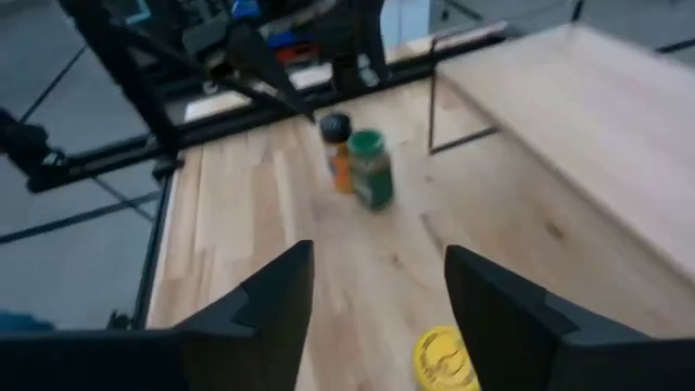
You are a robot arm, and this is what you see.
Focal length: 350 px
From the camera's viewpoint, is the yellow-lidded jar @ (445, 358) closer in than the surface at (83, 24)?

yes

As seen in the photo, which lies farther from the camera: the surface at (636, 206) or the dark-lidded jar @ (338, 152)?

the dark-lidded jar @ (338, 152)

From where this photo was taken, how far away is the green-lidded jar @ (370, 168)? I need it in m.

0.427 m

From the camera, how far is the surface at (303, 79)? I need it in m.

0.799 m

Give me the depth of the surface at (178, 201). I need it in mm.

577 mm

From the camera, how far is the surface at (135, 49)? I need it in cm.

55.1 cm

